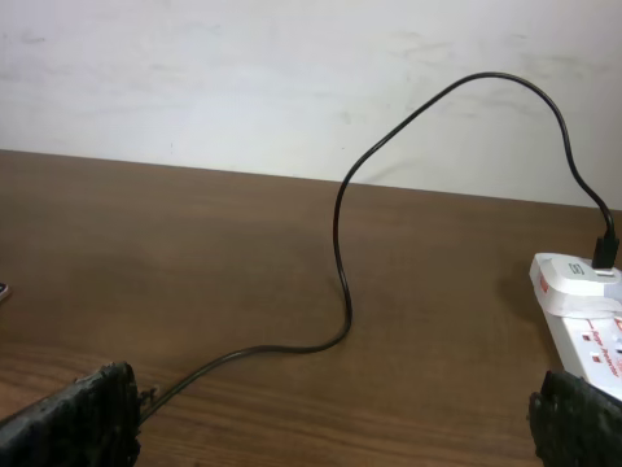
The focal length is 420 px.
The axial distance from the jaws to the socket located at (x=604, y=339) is 7.4 in.
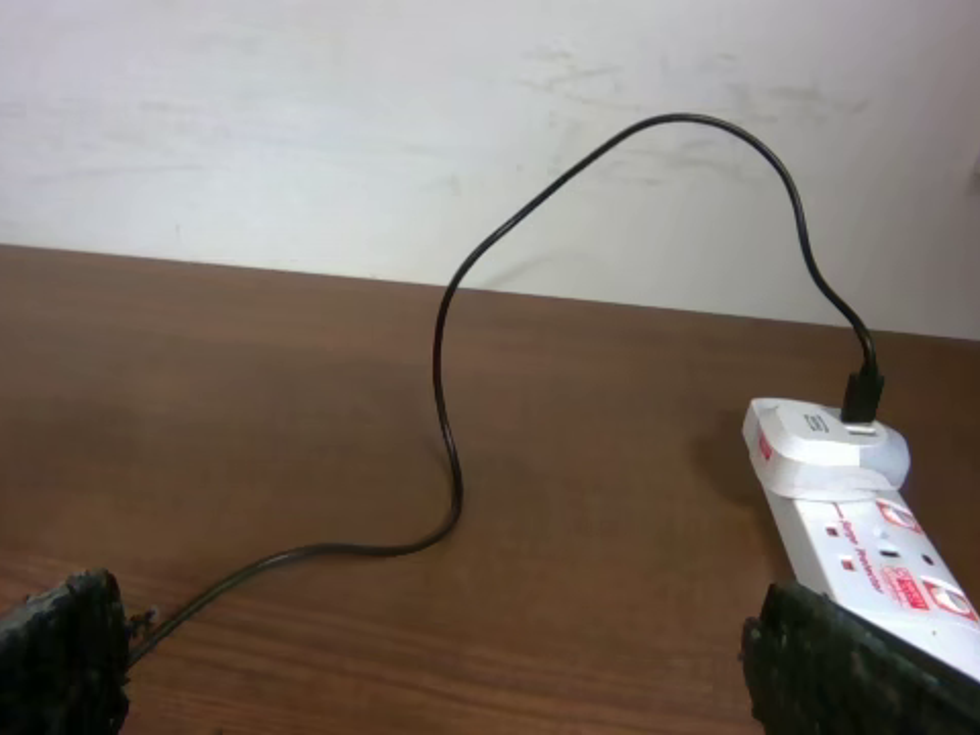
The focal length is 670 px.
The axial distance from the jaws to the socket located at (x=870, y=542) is 7.2 in.
